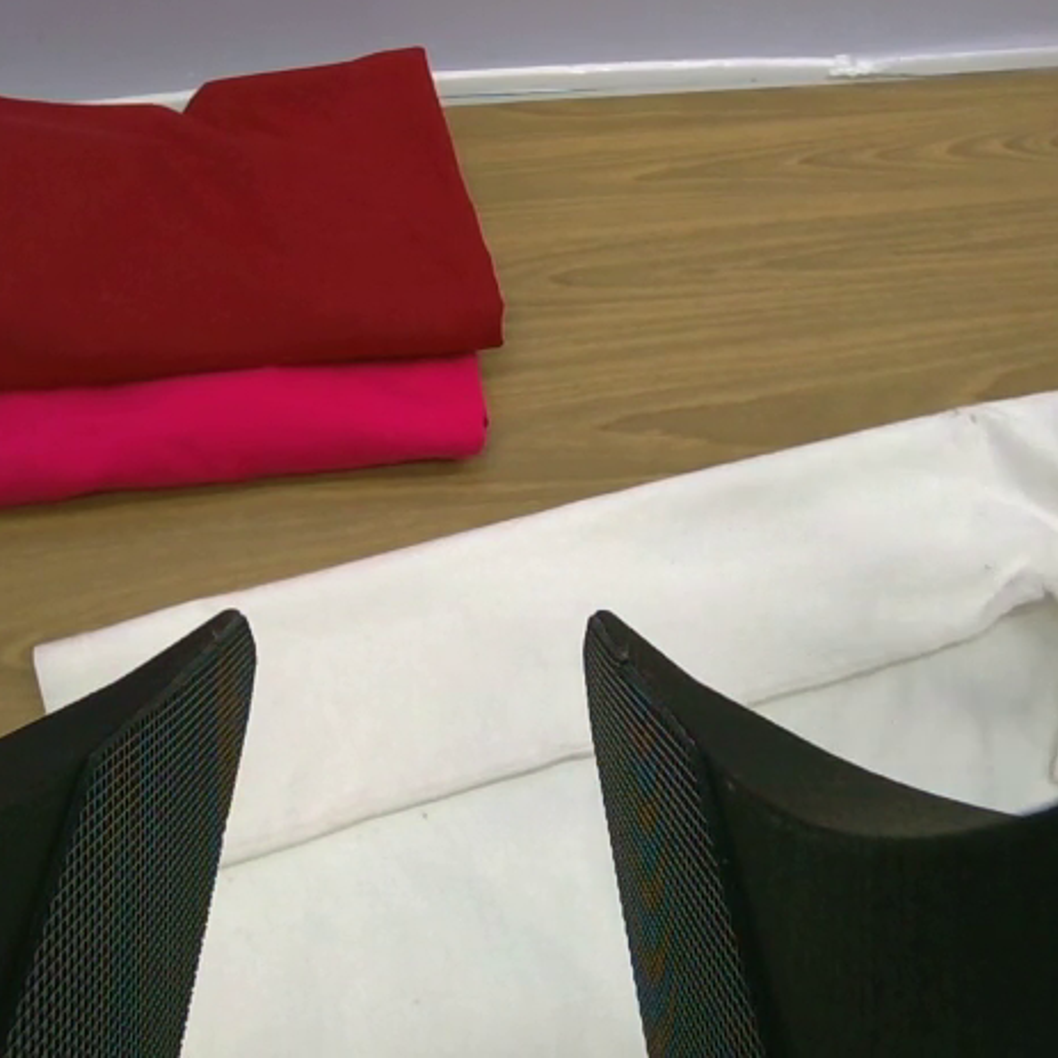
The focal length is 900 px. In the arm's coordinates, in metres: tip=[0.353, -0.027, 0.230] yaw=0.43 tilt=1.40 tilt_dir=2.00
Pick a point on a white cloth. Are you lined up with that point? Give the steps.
White cloth: at (940, 595)
Going straight down, the gripper lands at: (423, 855)
Gap right in the picture ≈ 0.220 m
Gap up in the picture ≈ 0.105 m
Picture right, in the arm's axes = (cos(yaw), sin(yaw)) = (cos(0.43), sin(0.43)) = (0.909, 0.417)
Picture up, in the arm's axes = (-sin(yaw), cos(yaw)) = (-0.417, 0.909)
Move = gap right × picture right + gap up × picture up = 0.220 × (0.909, 0.417) + 0.105 × (-0.417, 0.909) = (0.156, 0.187) m
Goal = tip + move = (0.353, -0.027) + (0.156, 0.187) = (0.509, 0.160) m
Length of the move = √(0.156² + 0.187²) = 0.244 m
Lined up (within 0.02 m)? 0.244 ≥ 0.02, so no
